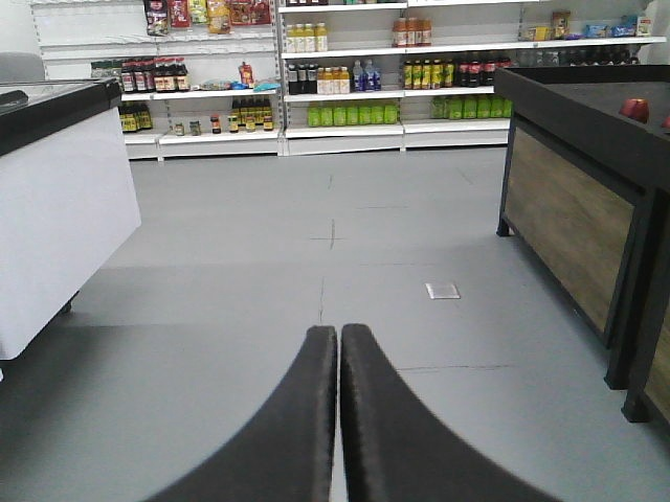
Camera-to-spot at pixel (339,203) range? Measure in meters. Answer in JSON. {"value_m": 3.00}
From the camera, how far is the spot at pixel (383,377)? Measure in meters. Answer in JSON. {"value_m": 0.09}
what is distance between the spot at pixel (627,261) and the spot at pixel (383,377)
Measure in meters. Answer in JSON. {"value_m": 1.51}
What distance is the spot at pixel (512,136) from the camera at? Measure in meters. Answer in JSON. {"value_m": 2.26}
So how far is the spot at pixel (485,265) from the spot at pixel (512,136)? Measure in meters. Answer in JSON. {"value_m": 0.57}
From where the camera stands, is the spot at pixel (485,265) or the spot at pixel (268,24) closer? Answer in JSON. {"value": "spot at pixel (485,265)"}
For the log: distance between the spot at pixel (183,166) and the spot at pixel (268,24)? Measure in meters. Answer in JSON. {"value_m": 1.28}
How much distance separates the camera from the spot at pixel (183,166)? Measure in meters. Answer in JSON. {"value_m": 3.85}
